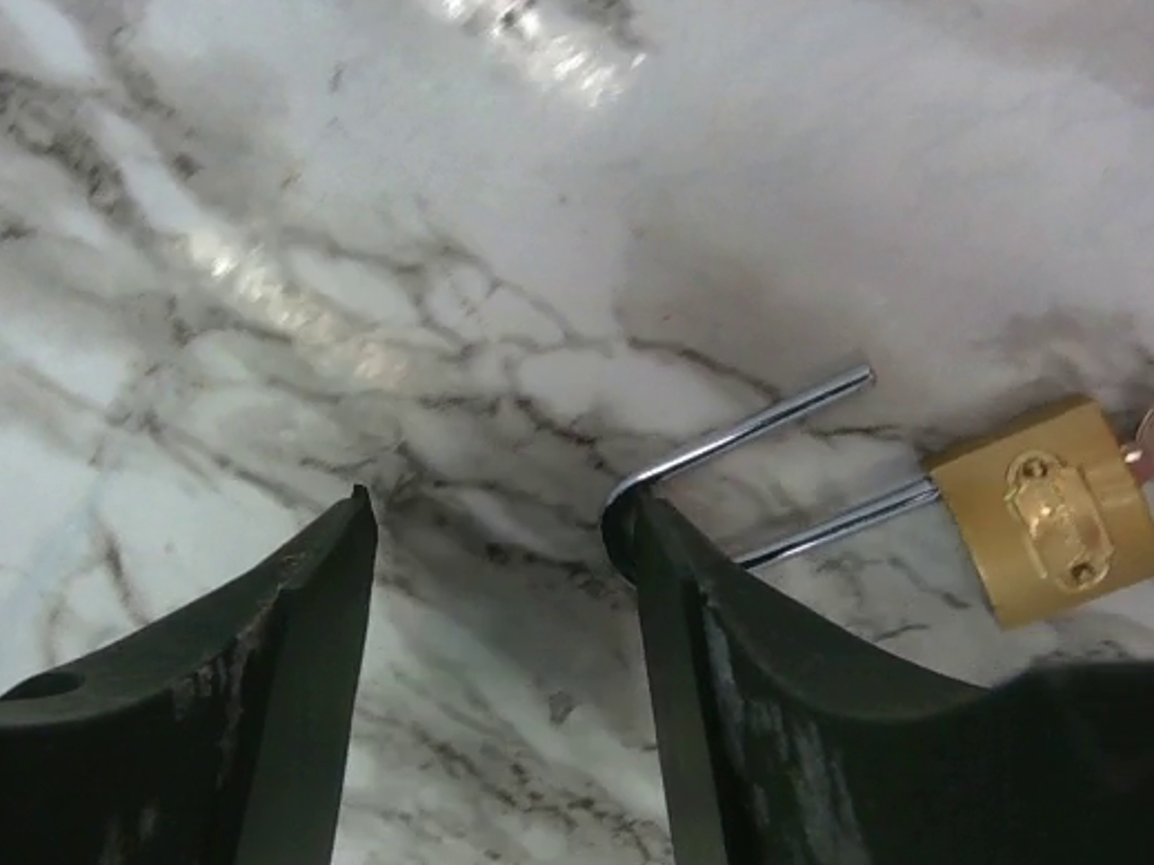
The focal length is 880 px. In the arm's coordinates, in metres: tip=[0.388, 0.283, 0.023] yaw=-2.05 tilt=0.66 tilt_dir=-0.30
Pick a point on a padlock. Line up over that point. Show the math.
Padlock: pixel (1043, 494)
Going straight down, the gripper lands at: (507, 507)
Gap right in the image ~ 0.085 m
Gap up in the image ~ 0.008 m
Image right, in the arm's axes = (cos(yaw), sin(yaw)) = (cos(-2.05), sin(-2.05)) = (-0.461, -0.887)
Image up, in the arm's axes = (-sin(yaw), cos(yaw)) = (0.887, -0.461)
Move = gap right * image right + gap up * image up = 0.085 * (-0.461, -0.887) + 0.008 * (0.887, -0.461) = (-0.032, -0.079) m
Target = tip + move = (0.388, 0.283) + (-0.032, -0.079) = (0.356, 0.204) m
Length of the move = sqrt((-0.032)**2 + (-0.079)**2) = 0.085 m
Already lined up (within 0.02 m)? 0.085 >= 0.02, so no
